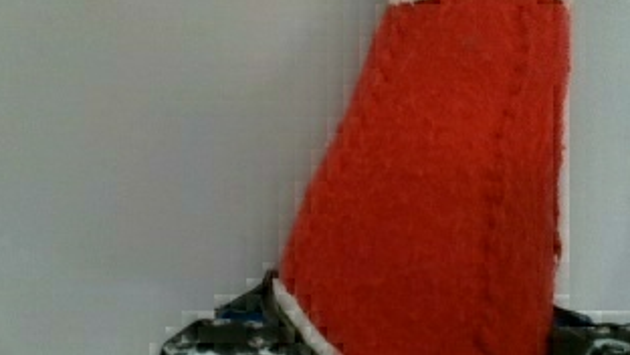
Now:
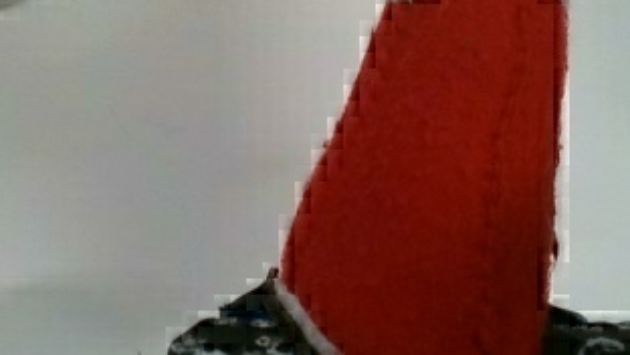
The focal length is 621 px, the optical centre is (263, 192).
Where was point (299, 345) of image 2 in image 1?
on the gripper
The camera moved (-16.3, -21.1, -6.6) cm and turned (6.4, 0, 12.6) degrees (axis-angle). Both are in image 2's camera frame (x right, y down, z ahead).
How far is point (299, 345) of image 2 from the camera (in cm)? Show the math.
Same point in image 1: it moves with the camera, so can't triangulate
Depth ≈ 12.2 cm
